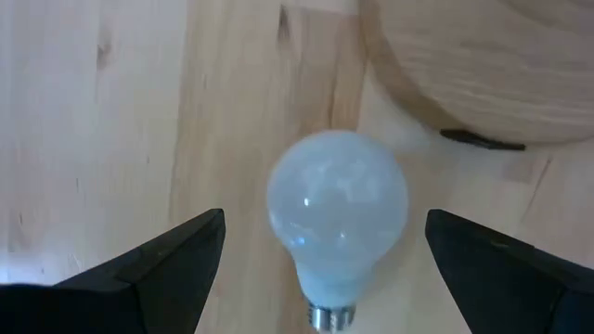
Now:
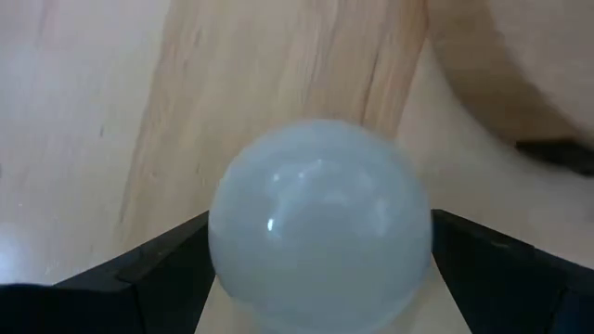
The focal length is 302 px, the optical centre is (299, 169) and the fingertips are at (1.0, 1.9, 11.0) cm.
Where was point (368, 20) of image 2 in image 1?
[324, 54]
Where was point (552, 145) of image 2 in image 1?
[457, 132]
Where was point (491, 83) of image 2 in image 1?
[408, 94]
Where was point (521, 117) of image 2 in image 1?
[432, 115]
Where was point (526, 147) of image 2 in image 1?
[446, 133]
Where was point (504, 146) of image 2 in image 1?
[433, 131]
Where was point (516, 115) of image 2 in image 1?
[429, 114]
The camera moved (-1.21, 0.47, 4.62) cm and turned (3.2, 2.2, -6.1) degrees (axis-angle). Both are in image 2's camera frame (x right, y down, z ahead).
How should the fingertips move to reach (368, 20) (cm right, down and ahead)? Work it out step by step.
In image 1: (324, 54)
Lens distortion: small
Without the rotation = (324, 54) rotated by (-3.2, -2.2, 6.1) degrees = (323, 76)
Parallax in y = 76 - 20 = 56 px
Pixels from centre = 76 - 169 = -93 px
Depth = (focal length * move down - pixels from centre * move ahead) / parallax = (302 * 0.47 - (-93) * 4.62) / 56 = (141.94 - (-429.66)) / 56 = 571.6 / 56 = 10.2 cm
Right of the camera = (x - centre x) * depth / focal length = (368 - 299) * 10.2 / 302 = 2.3 cm
Down from the camera = (y - centre y) * depth / focal length = (20 - 169) * 10.2 / 302 = -5.0 cm
From the fingertips = (right, down, depth) - fingertips = (2.3, -5.0, 10.2) - (1.0, 1.9, 11.0) = (1.3, -6.9, -0.8) cm
Is that point where the fingertips would close? no
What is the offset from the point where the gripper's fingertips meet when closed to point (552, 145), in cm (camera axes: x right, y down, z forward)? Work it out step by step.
In image 1: (457, 132)
Lens distortion: small
Without the rotation = (457, 132) rotated by (-3.2, -2.2, 6.1) degrees = (444, 166)
Parallax in x = 444 - 552 = -108 px
Pixels from centre = 444 - 299 = 145 px
Depth = (focal length * move right - pixels from centre * move ahead) / parallax = (302 * (-1.21) - 145 * 4.62) / (-108) = (-365.42 - 669.9) / (-108) = -1035.32 / (-108) = 9.6 cm
Right of the camera = (x - centre x) * depth / focal length = (552 - 299) * 9.6 / 302 = 8.0 cm
Down from the camera = (y - centre y) * depth / focal length = (145 - 169) * 9.6 / 302 = -0.8 cm
From the fingertips = (right, down, depth) - fingertips = (8.0, -0.8, 9.6) - (1.0, 1.9, 11.0) = (7.0, -2.7, -1.4) cm
Is that point where the fingertips would close? no
